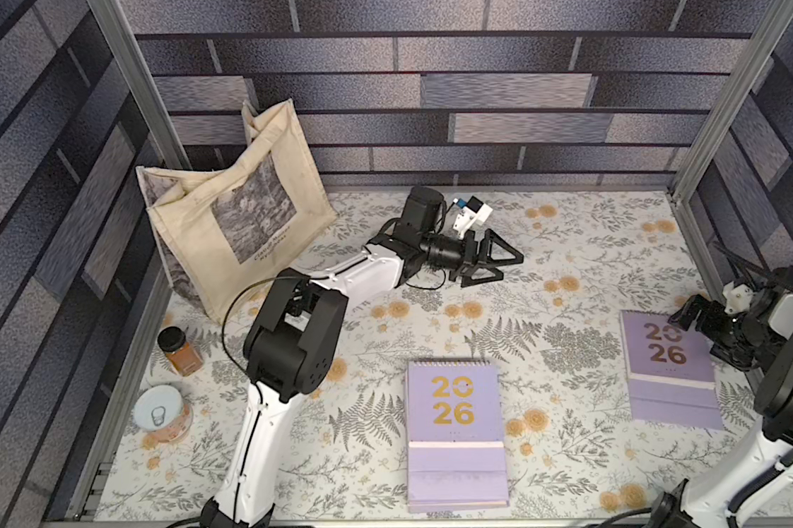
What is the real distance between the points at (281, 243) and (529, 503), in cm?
67.3
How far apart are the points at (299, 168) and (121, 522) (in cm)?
68.0
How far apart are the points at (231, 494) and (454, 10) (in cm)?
85.9
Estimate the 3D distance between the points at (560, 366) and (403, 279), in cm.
36.6
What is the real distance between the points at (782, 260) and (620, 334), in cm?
31.4
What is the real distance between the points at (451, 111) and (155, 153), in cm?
65.7
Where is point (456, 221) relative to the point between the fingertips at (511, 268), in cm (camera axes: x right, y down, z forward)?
-9.6, -8.4, 0.8
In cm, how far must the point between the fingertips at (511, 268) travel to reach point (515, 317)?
15.6
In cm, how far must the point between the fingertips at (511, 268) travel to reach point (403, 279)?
21.0
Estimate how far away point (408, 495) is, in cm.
77.2
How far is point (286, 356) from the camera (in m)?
0.59
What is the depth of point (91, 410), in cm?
89.4
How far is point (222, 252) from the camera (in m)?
0.95
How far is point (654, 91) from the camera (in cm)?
108.2
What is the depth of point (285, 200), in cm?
104.7
